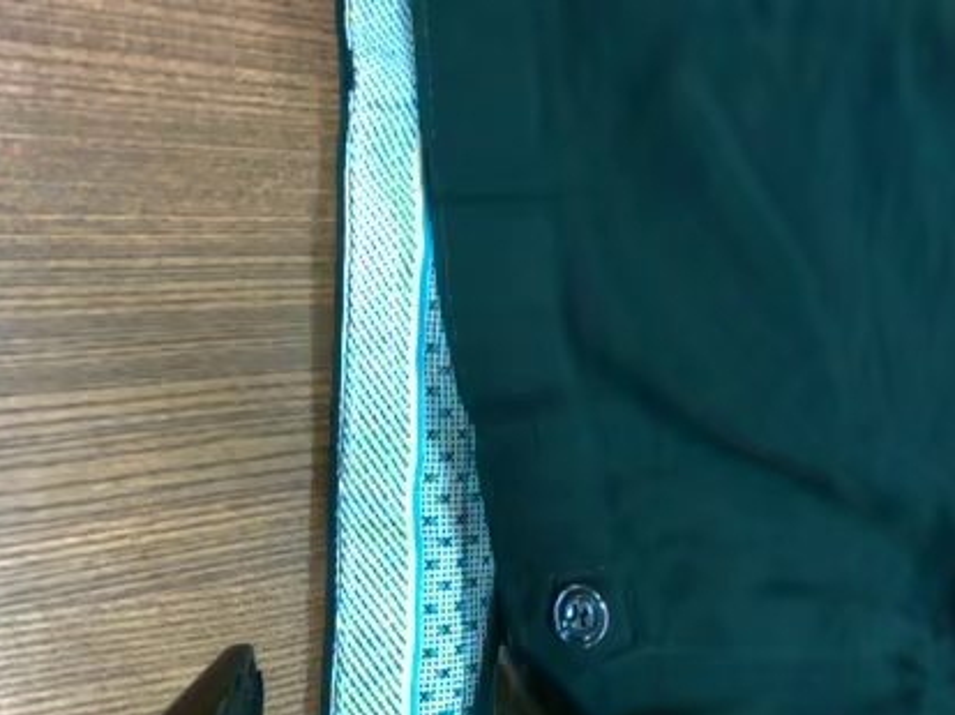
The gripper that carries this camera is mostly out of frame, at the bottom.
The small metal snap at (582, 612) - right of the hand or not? yes
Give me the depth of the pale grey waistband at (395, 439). 170 mm
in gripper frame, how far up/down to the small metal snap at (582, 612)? 52 mm down
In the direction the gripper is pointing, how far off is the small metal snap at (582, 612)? 74 mm
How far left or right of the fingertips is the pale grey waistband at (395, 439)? 3 mm right
